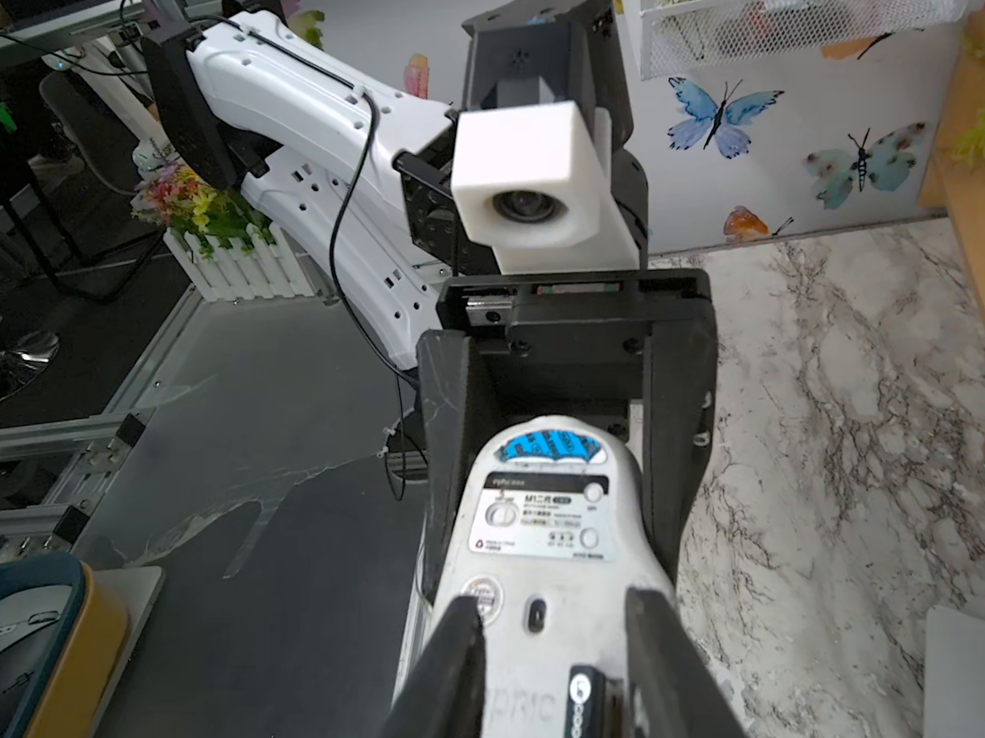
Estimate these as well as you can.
Q1. Looking down the gripper's axis, how far ahead of the tips is the mouse near 543,553? [centimeters]
A1. 3.8

Q2. how much to nudge the hand left or right for the receiver near 593,711
[centimeters] Count right as positive.
A2. +1.0

Q3. Operator here: in the gripper camera, should I jog up or down to aim at the receiver near 593,711?
A3. down

